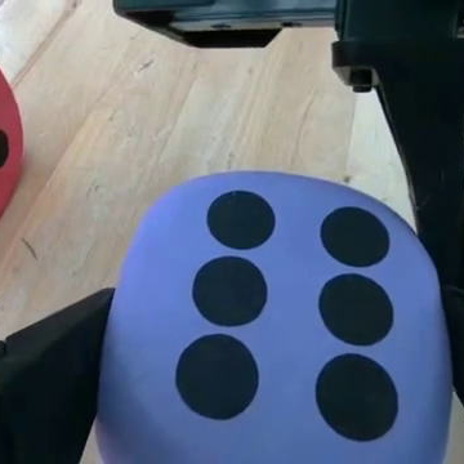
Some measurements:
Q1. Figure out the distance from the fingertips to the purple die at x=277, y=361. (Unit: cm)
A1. ~2.6 centimeters

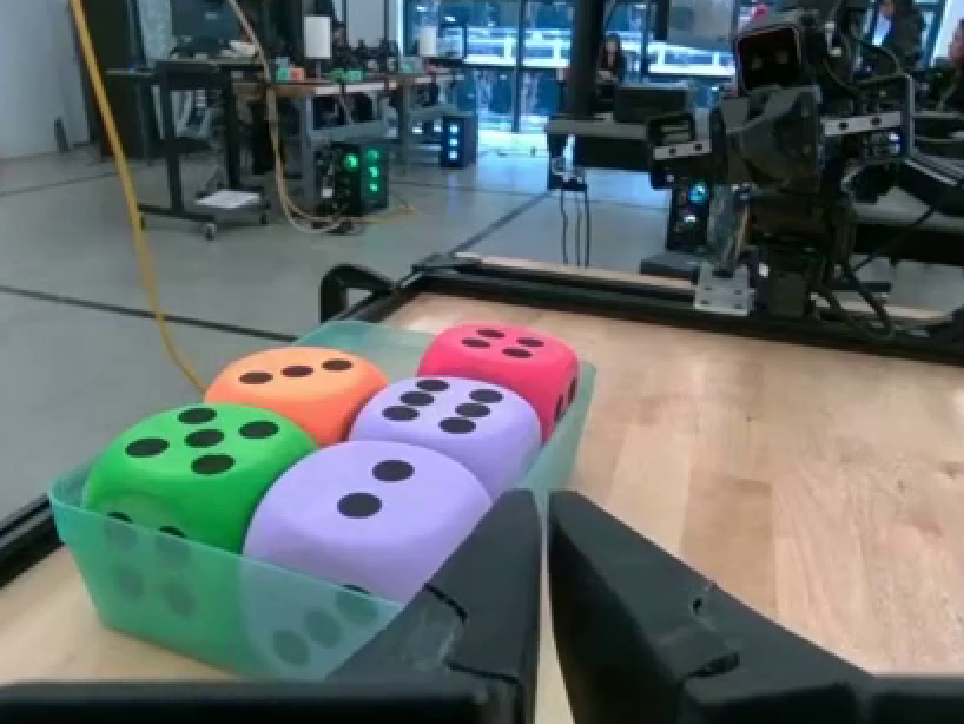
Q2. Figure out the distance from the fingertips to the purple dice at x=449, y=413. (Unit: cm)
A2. ~24.8 centimeters

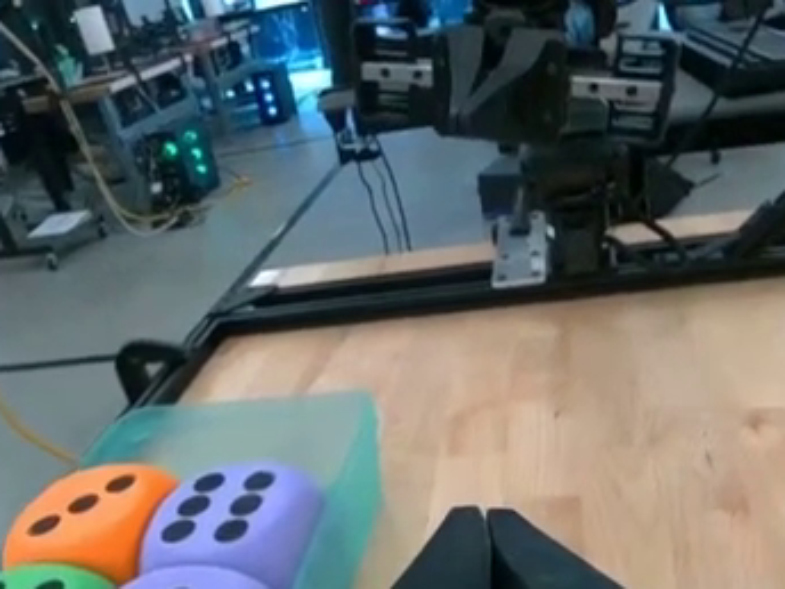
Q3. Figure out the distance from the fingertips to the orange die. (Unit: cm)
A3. ~32.8 centimeters

